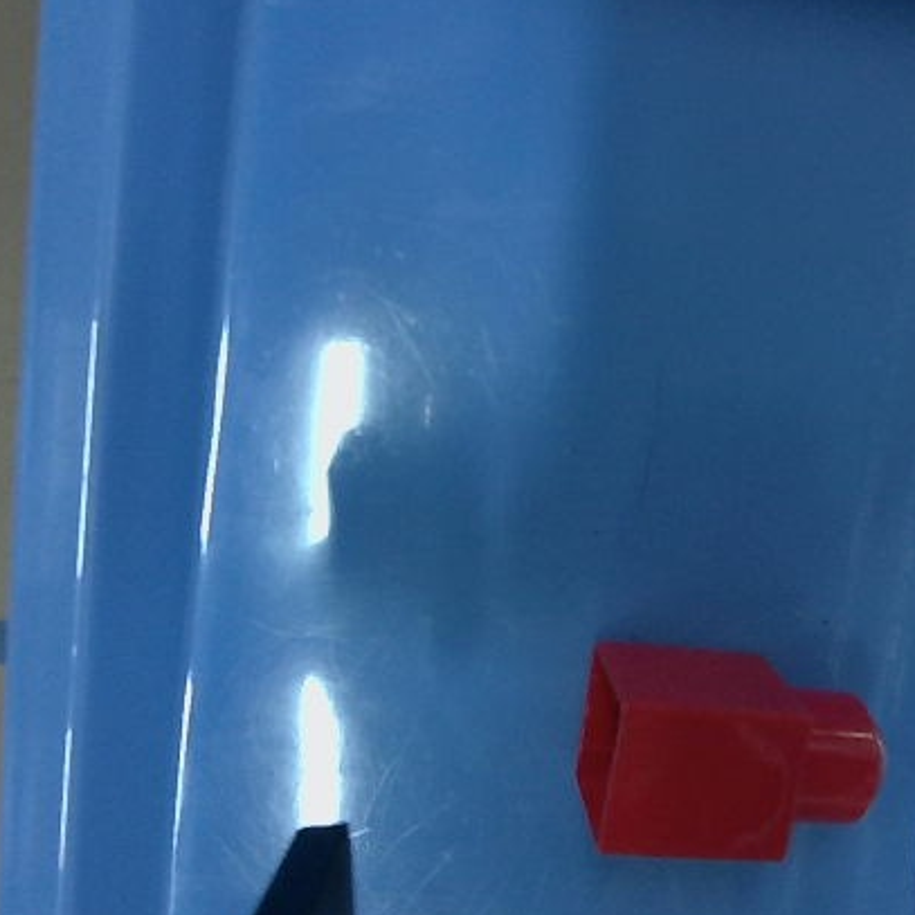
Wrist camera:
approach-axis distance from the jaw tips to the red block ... 1.9 inches
